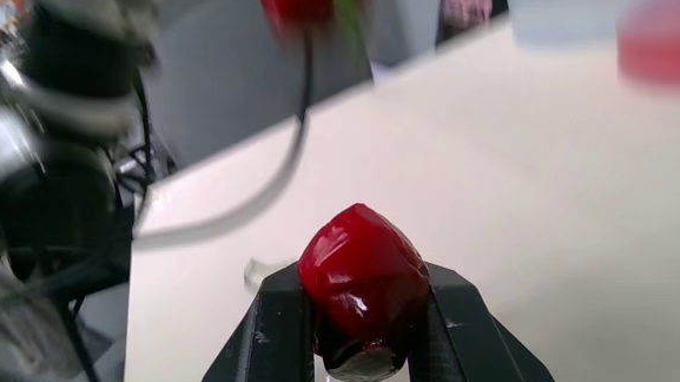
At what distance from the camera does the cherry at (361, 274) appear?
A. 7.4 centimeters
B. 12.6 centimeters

A.

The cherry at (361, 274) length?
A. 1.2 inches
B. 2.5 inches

A.

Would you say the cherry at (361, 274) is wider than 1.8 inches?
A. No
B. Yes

A.

